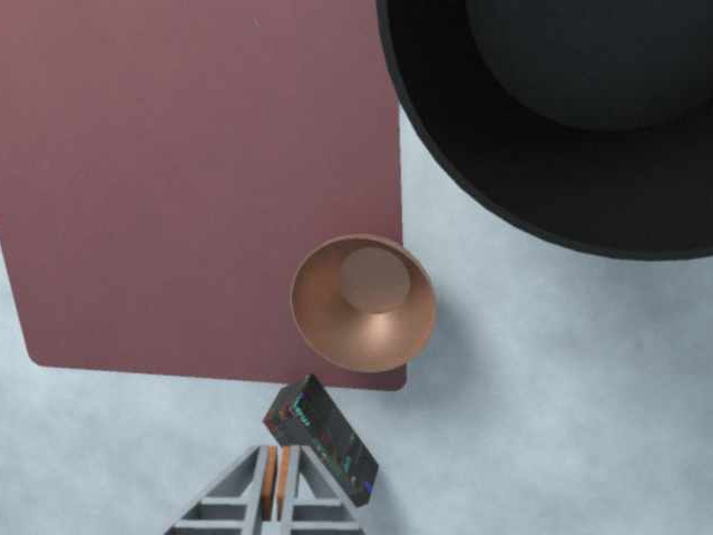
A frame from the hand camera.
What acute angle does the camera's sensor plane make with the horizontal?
~25 degrees.
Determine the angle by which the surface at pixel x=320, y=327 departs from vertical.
~25 degrees.
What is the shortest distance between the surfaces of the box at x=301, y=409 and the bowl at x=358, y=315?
~0.045 m.
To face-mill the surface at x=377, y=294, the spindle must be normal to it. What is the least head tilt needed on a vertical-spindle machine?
~0 degrees.
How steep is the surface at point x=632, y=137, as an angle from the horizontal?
~78 degrees.
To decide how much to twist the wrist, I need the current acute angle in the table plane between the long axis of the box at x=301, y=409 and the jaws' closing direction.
~55 degrees.
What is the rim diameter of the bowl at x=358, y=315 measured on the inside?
~0.088 m.
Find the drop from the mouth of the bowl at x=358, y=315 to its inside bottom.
~0.039 m.
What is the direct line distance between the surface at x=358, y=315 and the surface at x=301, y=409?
~0.073 m.
